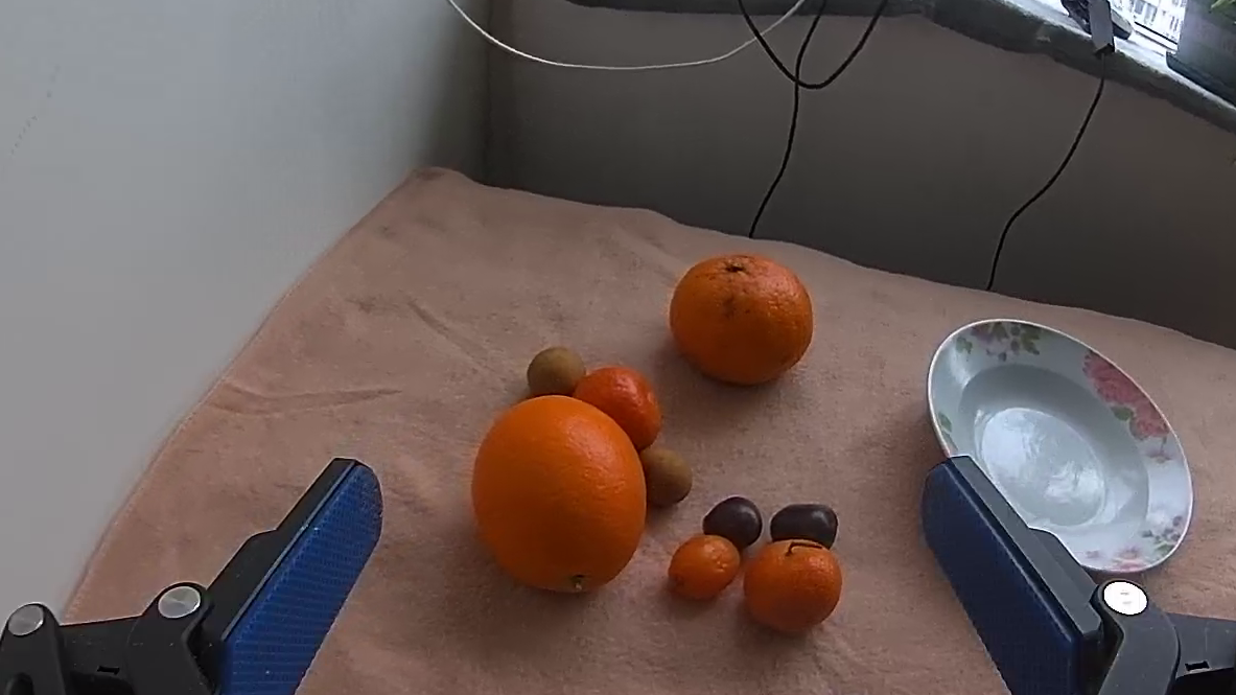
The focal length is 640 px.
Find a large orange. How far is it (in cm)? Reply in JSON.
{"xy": [558, 475], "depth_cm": 20.4}
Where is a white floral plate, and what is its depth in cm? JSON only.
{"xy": [1045, 413], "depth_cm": 32.6}
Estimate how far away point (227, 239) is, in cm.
25.3
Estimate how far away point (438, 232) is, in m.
0.394
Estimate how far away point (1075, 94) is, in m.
0.469
